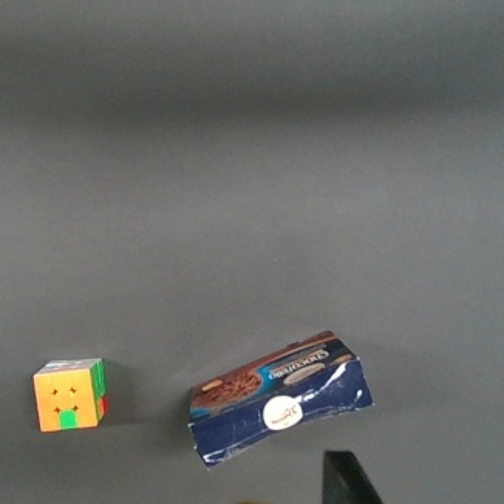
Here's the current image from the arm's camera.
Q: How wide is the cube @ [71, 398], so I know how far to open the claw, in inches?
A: 2.6 inches
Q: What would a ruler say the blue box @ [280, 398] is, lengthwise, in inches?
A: 6.2 inches
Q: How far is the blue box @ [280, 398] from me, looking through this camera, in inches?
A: 20.8 inches
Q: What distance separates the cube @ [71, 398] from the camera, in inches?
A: 22.5 inches
